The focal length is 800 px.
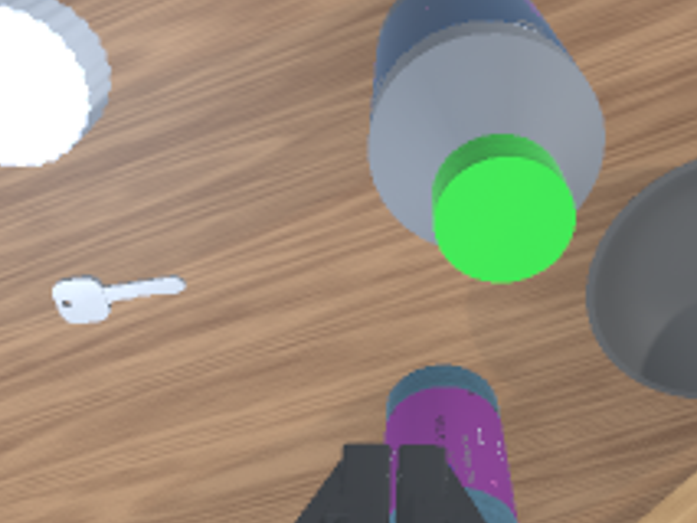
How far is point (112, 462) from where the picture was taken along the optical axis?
1.274 ft

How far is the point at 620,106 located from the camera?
28.7 cm

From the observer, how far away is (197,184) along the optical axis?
1.028 feet

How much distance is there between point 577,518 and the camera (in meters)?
0.392

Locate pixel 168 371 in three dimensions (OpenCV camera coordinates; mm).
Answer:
(-78, 47, 360)

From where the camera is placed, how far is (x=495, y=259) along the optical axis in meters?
0.173

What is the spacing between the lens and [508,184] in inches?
6.44

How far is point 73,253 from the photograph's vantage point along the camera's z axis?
1.090ft

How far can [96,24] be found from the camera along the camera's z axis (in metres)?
0.284
